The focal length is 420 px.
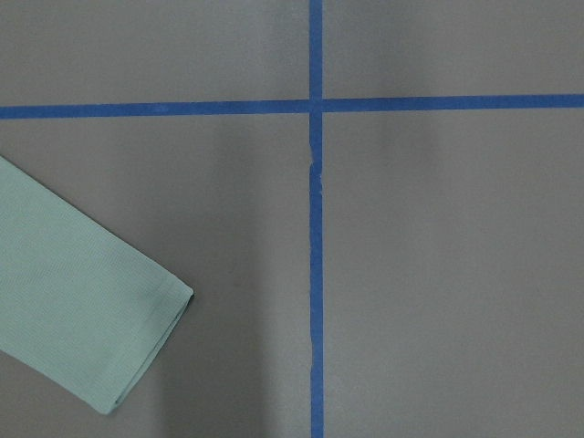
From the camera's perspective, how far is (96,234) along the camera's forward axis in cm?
33.4

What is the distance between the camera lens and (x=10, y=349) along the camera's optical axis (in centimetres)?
34.1

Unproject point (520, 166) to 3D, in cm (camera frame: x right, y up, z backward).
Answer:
(17.2, 3.9, -31.9)

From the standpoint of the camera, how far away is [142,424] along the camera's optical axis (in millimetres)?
339

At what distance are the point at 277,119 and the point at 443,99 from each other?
12.7cm

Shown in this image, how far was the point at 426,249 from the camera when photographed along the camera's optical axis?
0.32 meters

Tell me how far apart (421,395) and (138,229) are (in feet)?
0.84

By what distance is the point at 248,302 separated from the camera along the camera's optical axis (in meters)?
0.33

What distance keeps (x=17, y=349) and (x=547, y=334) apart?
1.373 feet

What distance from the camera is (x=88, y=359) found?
33.9 centimetres

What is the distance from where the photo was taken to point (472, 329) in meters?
0.32

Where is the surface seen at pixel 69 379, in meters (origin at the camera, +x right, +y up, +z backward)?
(-0.180, -0.131, -0.340)

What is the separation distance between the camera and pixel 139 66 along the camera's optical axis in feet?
1.08

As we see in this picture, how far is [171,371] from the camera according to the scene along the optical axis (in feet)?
1.11

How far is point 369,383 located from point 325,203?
0.474ft

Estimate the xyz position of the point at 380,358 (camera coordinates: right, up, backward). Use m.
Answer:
(0.068, -0.109, -0.328)

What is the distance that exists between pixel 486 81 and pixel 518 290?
161 mm

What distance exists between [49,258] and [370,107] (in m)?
0.28
